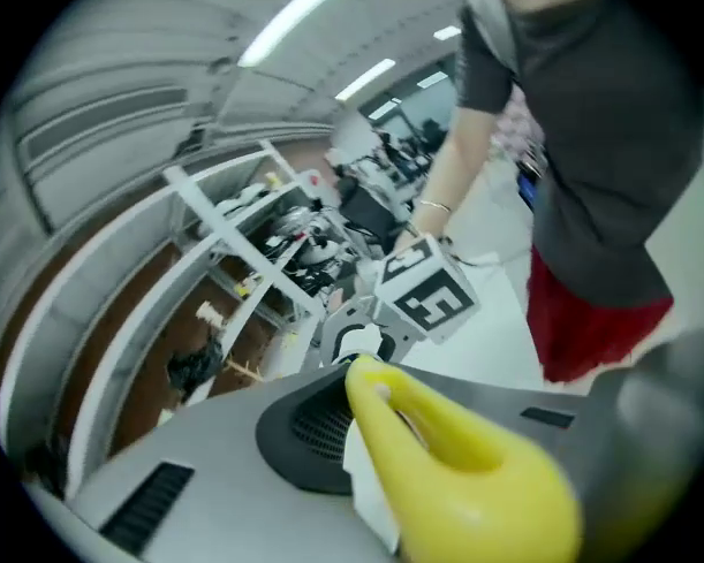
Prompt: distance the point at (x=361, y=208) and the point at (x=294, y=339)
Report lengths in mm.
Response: 1170mm

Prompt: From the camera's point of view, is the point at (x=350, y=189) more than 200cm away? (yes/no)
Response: no

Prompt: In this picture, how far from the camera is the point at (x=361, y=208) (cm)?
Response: 142.0cm

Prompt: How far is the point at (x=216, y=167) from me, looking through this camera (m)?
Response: 0.953m

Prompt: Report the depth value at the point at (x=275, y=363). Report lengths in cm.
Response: 116.3cm

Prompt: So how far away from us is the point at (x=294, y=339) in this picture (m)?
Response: 1.198m

